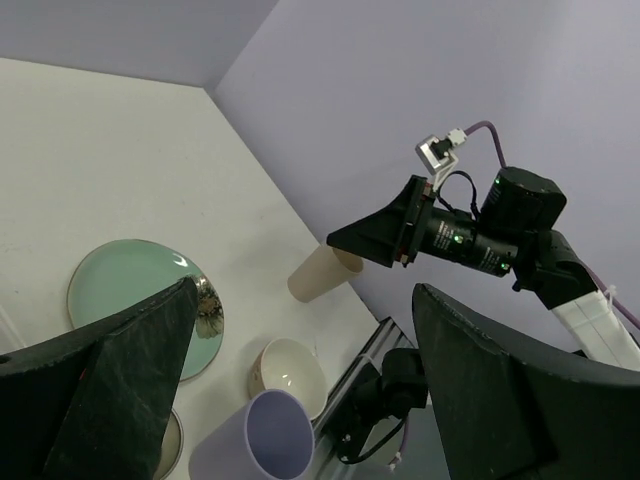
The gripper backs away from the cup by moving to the right.
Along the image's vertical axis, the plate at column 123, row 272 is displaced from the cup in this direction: up.
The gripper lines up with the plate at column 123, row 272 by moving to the left.
